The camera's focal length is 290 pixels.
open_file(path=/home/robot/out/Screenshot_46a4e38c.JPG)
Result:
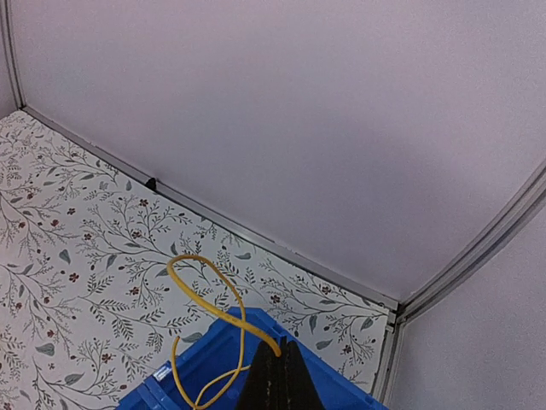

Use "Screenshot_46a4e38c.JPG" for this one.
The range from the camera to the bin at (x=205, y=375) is 0.334 metres.
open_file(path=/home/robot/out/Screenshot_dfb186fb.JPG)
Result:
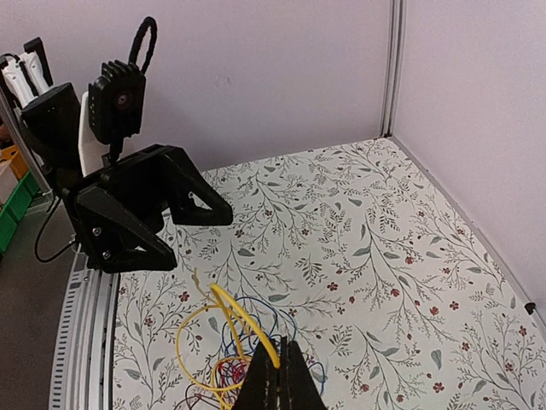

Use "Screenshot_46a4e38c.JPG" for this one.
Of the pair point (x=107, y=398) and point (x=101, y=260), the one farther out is point (x=101, y=260).
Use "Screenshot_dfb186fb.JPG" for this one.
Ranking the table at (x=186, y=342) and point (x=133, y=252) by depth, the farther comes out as the table at (x=186, y=342).
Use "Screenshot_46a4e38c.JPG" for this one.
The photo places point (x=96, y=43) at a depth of 0.414 metres.
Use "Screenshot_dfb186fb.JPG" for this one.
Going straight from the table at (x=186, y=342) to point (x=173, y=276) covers 0.135 metres.
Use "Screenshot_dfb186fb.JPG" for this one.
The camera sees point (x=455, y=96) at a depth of 0.505 metres.
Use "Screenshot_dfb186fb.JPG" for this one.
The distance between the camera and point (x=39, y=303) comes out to 0.446 metres.
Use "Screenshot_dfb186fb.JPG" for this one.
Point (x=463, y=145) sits 0.522 metres from the camera.
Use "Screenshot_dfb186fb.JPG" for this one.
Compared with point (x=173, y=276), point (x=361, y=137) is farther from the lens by 0.342 metres.
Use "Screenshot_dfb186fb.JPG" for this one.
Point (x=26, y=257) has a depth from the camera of 0.541 metres.
